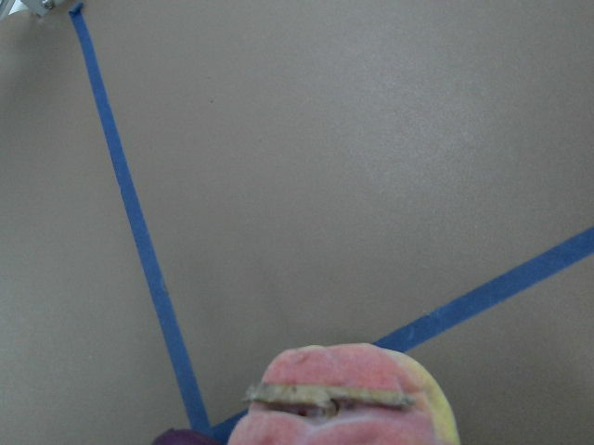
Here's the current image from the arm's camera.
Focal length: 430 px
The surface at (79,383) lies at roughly 23.7 cm from the camera.
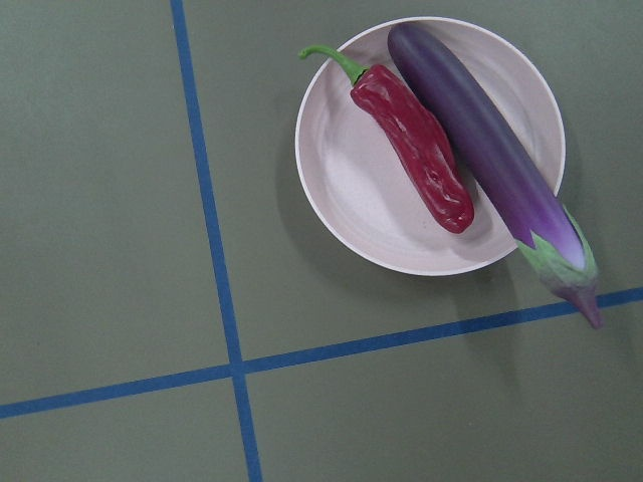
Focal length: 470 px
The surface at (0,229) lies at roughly 38.0 cm from the camera.
